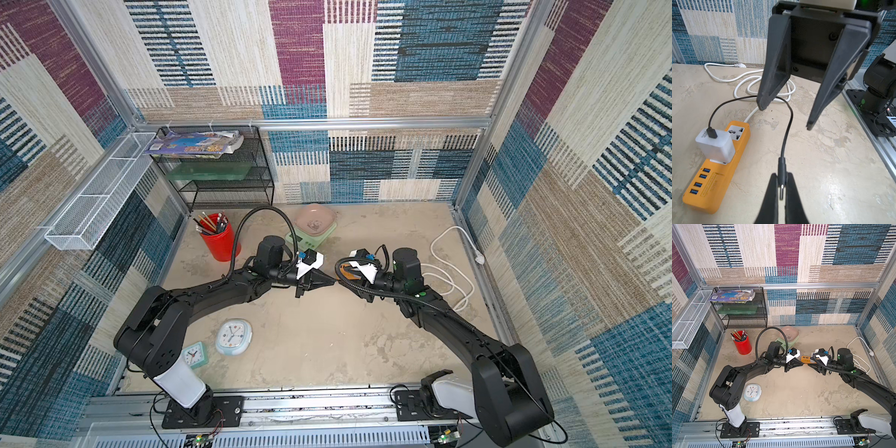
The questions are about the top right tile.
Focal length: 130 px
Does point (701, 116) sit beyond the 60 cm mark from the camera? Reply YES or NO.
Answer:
NO
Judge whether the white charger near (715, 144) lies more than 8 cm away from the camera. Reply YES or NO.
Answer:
YES
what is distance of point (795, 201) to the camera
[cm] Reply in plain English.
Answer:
Judging by eye, point (795, 201) is 6.9 cm from the camera.
